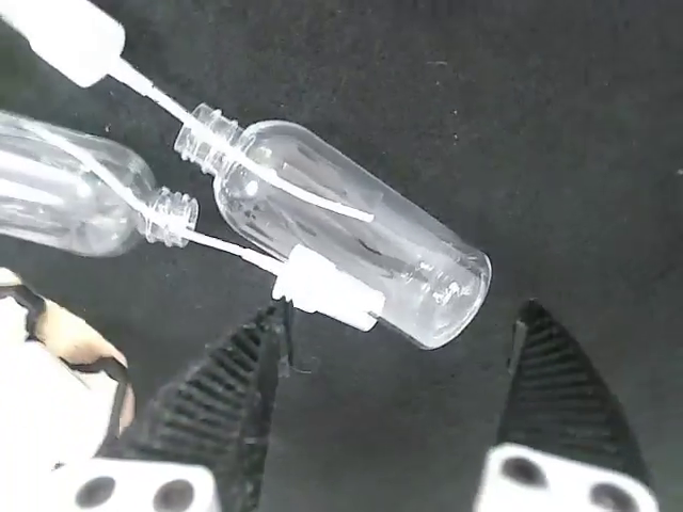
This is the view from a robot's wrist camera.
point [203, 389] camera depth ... 9.8 cm
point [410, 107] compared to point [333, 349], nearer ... point [410, 107]
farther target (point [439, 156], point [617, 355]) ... point [617, 355]
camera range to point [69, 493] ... 7.3 cm
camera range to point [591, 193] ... 17.1 cm
